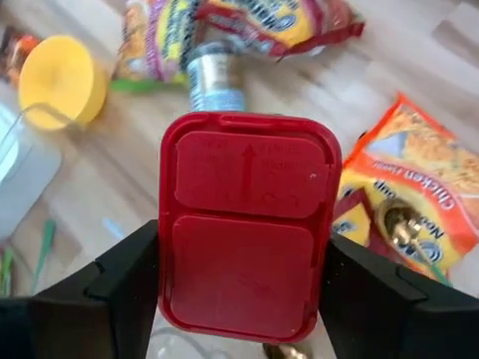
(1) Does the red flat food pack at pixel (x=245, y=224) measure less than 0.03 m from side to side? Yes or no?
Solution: no
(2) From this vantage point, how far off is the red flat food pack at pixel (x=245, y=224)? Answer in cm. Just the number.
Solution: 8.8
